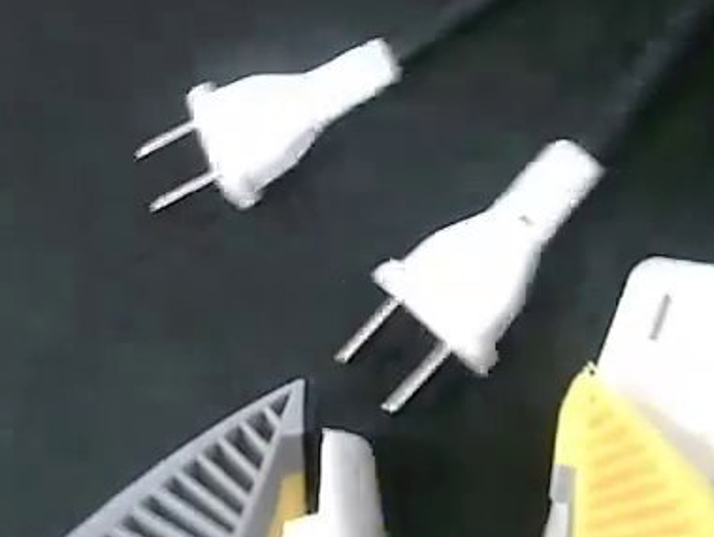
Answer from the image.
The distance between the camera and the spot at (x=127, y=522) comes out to 0.097 metres.
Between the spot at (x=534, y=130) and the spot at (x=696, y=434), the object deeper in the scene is the spot at (x=534, y=130).
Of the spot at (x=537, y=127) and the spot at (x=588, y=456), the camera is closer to the spot at (x=588, y=456).
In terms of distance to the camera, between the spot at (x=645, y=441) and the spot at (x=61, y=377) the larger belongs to the spot at (x=61, y=377).
